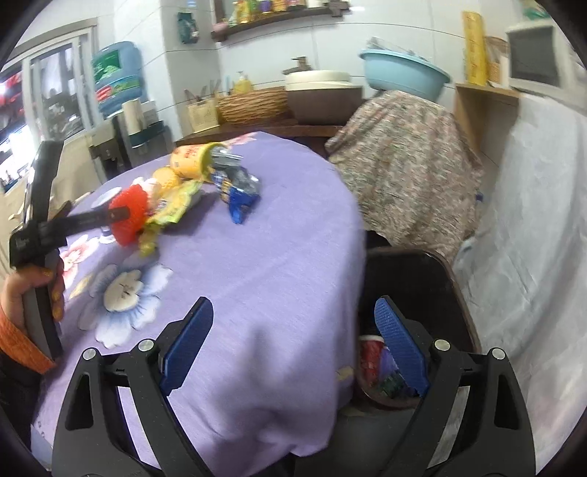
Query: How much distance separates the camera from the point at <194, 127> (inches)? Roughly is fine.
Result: ~37 in
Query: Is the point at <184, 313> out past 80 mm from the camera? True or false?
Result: true
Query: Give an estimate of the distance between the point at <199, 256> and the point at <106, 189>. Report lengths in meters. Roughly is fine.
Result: ~0.50 m
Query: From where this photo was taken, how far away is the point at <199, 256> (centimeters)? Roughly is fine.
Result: ~22 cm
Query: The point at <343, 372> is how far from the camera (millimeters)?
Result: ~212 mm
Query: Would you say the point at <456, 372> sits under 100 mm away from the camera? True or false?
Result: true
